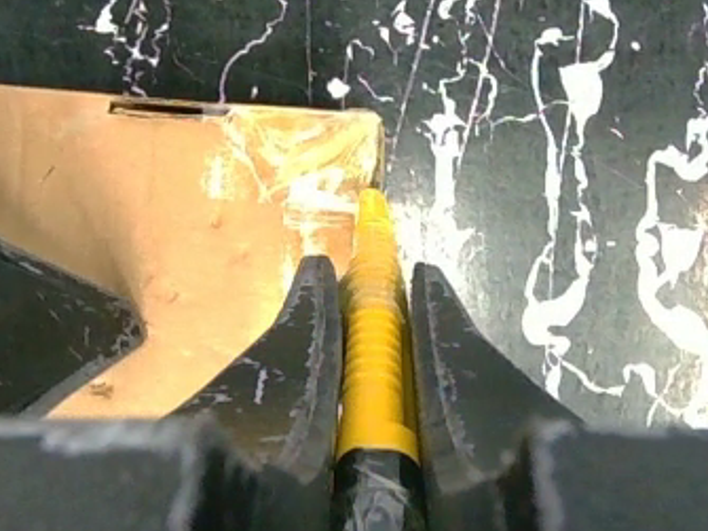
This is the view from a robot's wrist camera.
Operator: Compute the norm of the vector from point x=654, y=20 to the slim utility knife at x=373, y=343. Report lengths in centimetres. Digits only.
Robot: 19.8
Operator: Checking: how far is the slim utility knife at x=373, y=343 from my camera right now in centimetres? Digits only.
Robot: 11.7
Operator: Distance of point x=313, y=202 from the lens in centimetres? Digits only.
Robot: 20.2
Operator: farther from camera: point x=347, y=314 than point x=459, y=111? Reply YES or NO.
Robot: NO
